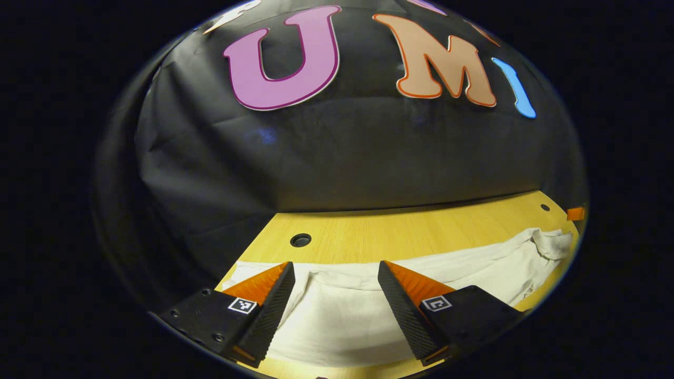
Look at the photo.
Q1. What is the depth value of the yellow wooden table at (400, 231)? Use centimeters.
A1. 35.1 cm.

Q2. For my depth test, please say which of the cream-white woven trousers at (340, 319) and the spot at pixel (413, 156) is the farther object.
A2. The spot at pixel (413, 156).

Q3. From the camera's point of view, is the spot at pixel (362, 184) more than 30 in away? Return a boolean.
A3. False

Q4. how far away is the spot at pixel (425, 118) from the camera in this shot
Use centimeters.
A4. 27.0 cm.

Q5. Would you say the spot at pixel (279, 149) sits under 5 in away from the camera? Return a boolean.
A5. False

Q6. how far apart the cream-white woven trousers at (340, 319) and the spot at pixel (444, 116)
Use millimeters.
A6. 450 mm.

